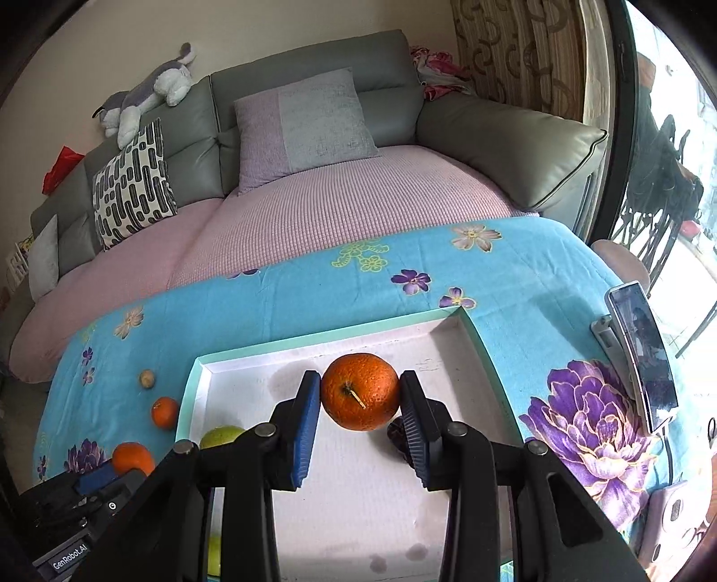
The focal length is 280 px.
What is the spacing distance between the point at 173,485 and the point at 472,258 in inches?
14.86

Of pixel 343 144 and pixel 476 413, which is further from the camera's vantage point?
pixel 343 144

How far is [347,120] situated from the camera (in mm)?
633

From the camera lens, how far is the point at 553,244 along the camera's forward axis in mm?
336

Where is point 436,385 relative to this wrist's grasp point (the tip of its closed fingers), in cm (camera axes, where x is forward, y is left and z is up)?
(10.5, -7.1, -3.4)

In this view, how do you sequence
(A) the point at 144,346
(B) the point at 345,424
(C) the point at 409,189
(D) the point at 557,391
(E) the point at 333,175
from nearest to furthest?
1. (B) the point at 345,424
2. (D) the point at 557,391
3. (A) the point at 144,346
4. (C) the point at 409,189
5. (E) the point at 333,175

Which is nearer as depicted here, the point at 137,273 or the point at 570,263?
the point at 570,263

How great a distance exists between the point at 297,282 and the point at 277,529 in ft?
0.976

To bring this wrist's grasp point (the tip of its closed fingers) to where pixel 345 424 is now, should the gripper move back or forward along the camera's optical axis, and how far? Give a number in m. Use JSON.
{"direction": "back", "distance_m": 0.020}

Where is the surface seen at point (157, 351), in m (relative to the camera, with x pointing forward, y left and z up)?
(0.323, 0.294, -0.064)

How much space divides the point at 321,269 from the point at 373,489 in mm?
284

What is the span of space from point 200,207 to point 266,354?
0.773 m

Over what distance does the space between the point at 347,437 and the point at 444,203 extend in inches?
16.76

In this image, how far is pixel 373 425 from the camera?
4.27 inches

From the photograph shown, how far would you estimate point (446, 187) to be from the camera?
1.594ft

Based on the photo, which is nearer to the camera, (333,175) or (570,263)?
(570,263)

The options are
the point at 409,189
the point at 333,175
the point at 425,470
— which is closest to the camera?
the point at 425,470

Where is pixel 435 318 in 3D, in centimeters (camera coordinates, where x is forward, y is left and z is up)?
(26.3, -7.8, -1.0)

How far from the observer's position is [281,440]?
0.076 m

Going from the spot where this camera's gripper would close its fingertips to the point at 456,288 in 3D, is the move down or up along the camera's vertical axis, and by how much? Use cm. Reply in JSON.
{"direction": "up", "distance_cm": 5.9}

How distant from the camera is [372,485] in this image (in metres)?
0.184

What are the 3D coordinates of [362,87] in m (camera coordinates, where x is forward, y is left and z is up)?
(0.739, -0.020, 0.781)

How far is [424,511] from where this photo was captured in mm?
162

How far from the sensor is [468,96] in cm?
67.5

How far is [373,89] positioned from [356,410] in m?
1.046

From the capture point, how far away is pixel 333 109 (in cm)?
62.7

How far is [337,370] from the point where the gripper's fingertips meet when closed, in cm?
2.1
